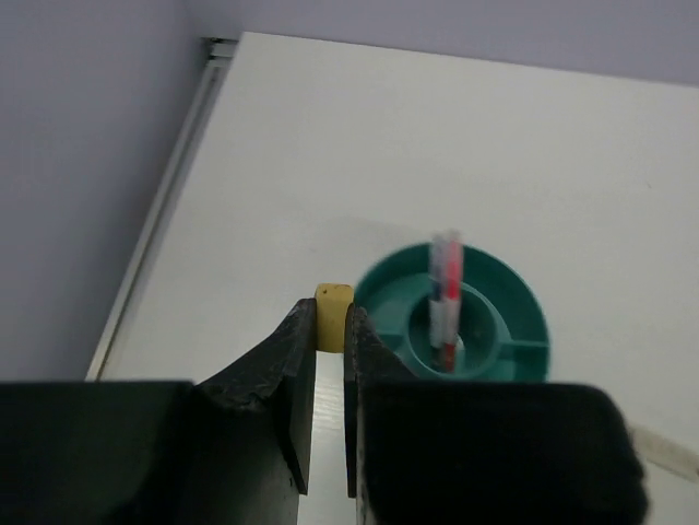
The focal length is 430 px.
Checking the spot at column 525, row 70 against the spot at column 305, row 357, the one with less depth is the spot at column 305, row 357.
The spot at column 520, row 116 appears at a camera distance of 48.7 cm.
The estimated depth of the spot at column 185, row 216 from the camera is 45.0 cm.
The camera sees the spot at column 22, row 349 at a depth of 35.9 cm.
